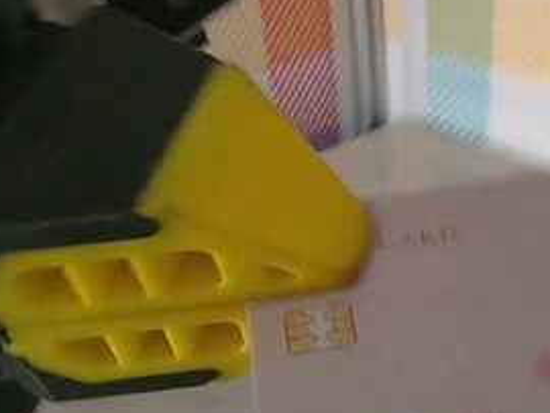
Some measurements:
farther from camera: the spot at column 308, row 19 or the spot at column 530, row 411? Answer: The spot at column 308, row 19.
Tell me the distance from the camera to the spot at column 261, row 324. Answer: 12.9cm.
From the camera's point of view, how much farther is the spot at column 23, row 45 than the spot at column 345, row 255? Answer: 2.5cm.
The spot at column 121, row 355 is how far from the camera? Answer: 14.3cm.
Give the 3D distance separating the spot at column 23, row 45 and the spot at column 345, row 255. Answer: 7.4cm.
